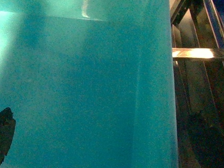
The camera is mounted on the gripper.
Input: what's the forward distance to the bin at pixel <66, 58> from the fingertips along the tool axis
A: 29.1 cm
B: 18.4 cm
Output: B: 18.4 cm
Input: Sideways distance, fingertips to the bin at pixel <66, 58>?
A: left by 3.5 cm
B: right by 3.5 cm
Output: A: left by 3.5 cm
